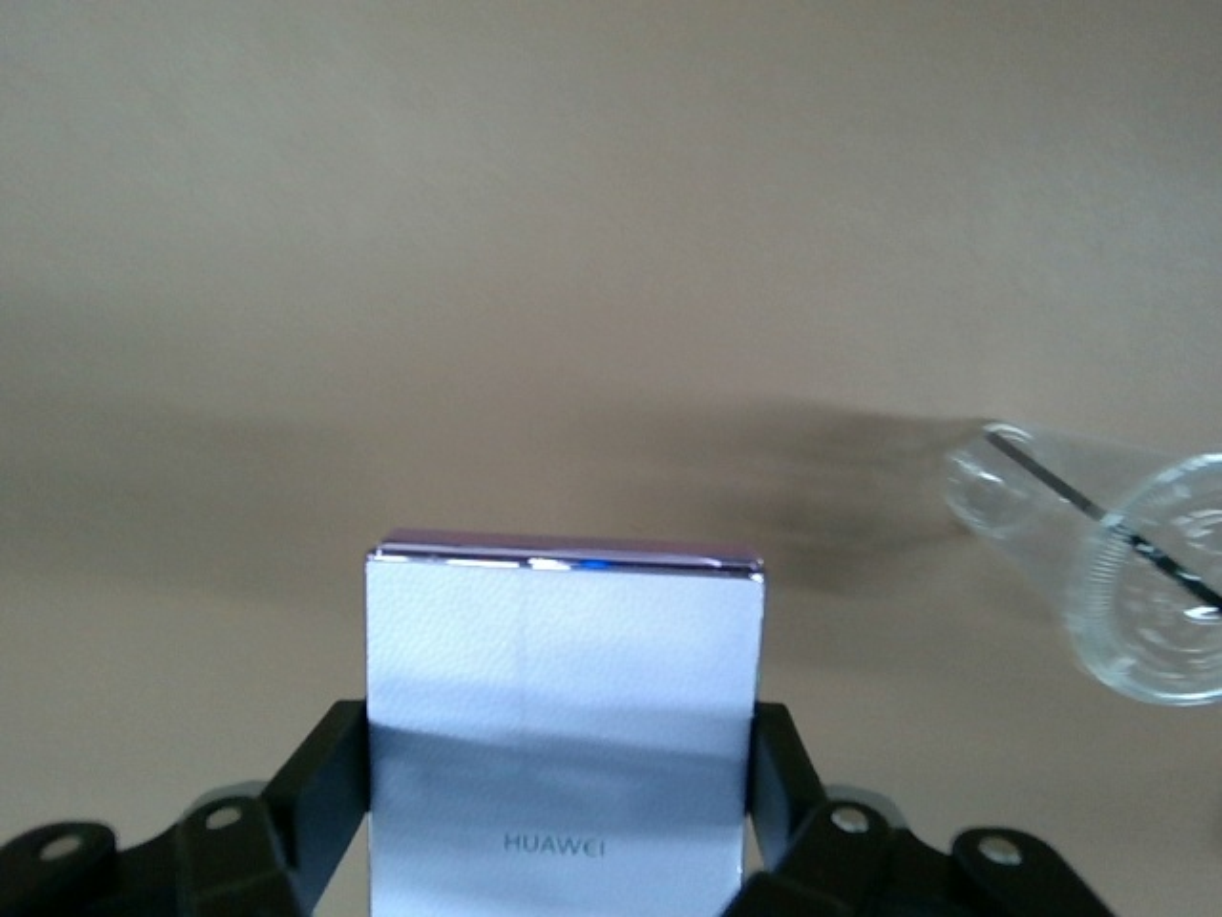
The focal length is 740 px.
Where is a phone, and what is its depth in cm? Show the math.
Pixel: (562, 686)
Edges: (369, 724), (749, 724)
Span in the image = 749 - 369 = 380 px
Physical span ≈ 7.1 cm
Depth = focal length · physical span / span in the image = 740 · 7.1 / 380 = 13.8 cm
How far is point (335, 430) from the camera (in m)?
0.376
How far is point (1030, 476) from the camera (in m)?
0.357
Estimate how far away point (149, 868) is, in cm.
10.5
